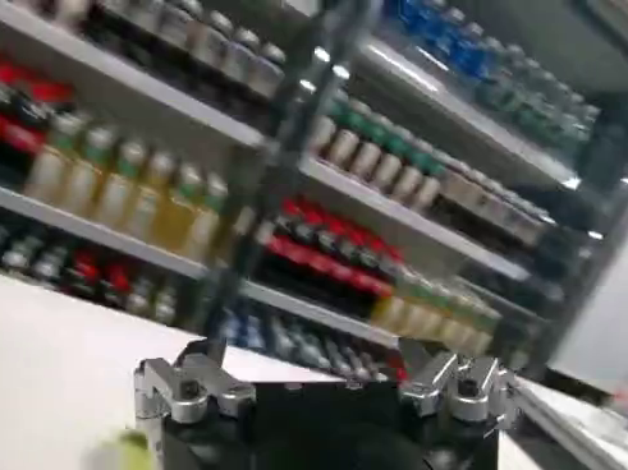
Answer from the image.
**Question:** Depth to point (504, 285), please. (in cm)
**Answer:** Around 150.3 centimetres.

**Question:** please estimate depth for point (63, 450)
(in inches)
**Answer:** Close to 11.7 inches.

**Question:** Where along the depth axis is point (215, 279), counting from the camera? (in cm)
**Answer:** I'd say 99.1 centimetres.

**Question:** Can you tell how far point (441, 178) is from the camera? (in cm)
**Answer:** About 127.3 centimetres from the camera.

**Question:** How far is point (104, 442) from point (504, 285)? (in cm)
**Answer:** Best guess: 144.2 centimetres.

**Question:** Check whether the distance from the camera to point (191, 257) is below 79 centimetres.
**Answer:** nope

